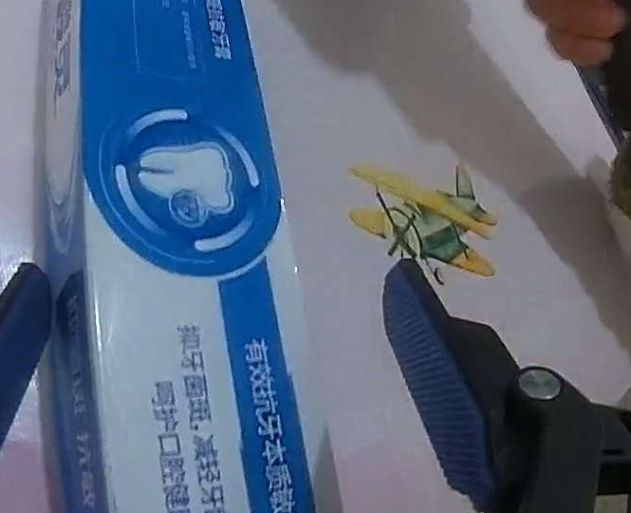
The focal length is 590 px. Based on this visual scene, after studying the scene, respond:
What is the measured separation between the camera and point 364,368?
0.558ft

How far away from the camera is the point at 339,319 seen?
17.1 cm

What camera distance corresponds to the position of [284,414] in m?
0.117

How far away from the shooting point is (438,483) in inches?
6.76

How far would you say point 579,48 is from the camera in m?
0.202

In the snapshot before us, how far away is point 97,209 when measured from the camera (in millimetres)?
108

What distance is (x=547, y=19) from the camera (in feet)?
0.662

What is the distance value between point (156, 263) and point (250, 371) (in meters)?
0.029

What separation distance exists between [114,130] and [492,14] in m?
0.263

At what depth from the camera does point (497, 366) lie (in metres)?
0.093

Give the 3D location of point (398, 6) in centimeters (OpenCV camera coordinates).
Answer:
(4.1, -11.4, 25.3)

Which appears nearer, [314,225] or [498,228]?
[314,225]

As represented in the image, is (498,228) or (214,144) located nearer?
(214,144)

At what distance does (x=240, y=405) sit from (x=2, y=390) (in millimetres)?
45

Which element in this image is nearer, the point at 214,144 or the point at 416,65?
the point at 214,144

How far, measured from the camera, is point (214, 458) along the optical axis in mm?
105

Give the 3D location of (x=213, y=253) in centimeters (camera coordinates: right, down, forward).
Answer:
(-2.1, -0.1, 11.9)

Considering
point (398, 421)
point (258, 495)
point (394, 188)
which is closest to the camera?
point (258, 495)

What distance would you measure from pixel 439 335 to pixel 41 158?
105 millimetres

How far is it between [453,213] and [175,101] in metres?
0.125

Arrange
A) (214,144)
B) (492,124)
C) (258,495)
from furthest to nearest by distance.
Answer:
1. (492,124)
2. (214,144)
3. (258,495)

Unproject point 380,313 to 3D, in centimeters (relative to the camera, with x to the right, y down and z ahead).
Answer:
(2.0, 1.8, 18.0)

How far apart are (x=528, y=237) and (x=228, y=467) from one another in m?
0.177
